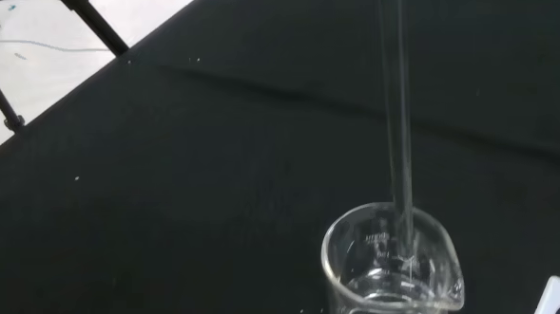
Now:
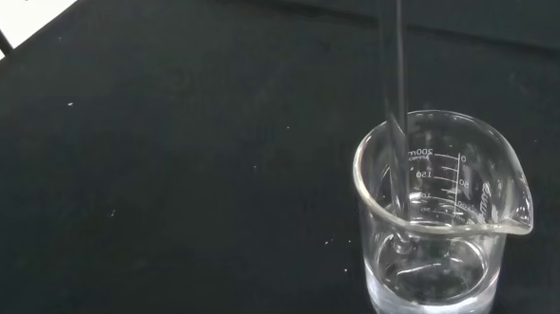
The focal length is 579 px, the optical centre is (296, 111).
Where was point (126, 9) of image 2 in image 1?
[130, 90]
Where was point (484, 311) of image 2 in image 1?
out of view
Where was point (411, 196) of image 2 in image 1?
[372, 272]
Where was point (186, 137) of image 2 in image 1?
[181, 211]
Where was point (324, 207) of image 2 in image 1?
[301, 279]
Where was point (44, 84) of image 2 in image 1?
[54, 160]
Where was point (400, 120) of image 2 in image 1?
[362, 210]
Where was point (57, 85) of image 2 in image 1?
[66, 161]
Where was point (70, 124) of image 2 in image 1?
[77, 198]
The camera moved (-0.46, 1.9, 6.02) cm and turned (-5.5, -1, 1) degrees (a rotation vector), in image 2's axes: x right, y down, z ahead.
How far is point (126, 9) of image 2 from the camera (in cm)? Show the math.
In image 1: (130, 90)
Lens distortion: small
Without the rotation = (130, 90) rotated by (5.5, 1, -1) degrees = (139, 37)
Disparity in y = 37 - 9 = 28 px
Pixels from centre = 37 - 111 = -74 px
Depth = (focal length * move down - pixels from centre * move ahead) / disparity = (579 * 1.9 - (-74) * 6.02) / 28 = (1100.1 - (-445.48)) / 28 = 1545.58 / 28 = 55.2 cm
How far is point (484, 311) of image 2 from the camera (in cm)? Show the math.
In image 1: out of view, so can't triangulate
Depth by eye: about 27.8 cm
